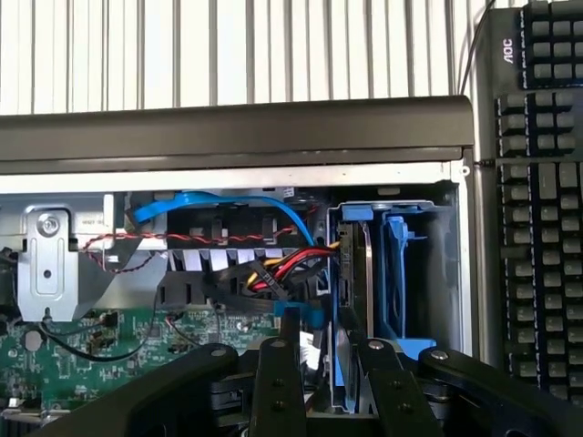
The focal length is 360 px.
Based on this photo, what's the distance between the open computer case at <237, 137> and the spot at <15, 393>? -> 37.4 centimetres
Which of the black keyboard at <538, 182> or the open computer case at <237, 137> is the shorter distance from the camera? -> The open computer case
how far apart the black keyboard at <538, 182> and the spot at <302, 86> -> 24.1 centimetres
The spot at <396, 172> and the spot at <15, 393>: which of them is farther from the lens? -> The spot at <15, 393>
